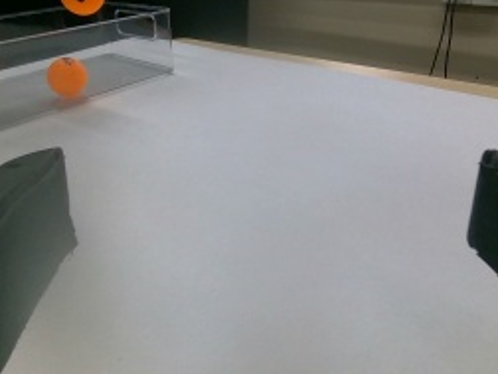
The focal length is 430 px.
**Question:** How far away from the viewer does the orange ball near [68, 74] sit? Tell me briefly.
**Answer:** The orange ball near [68, 74] sits 42.1 cm from the camera.

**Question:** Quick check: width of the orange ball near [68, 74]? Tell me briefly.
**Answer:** The physical width of the orange ball near [68, 74] comes out to 3.8 cm.

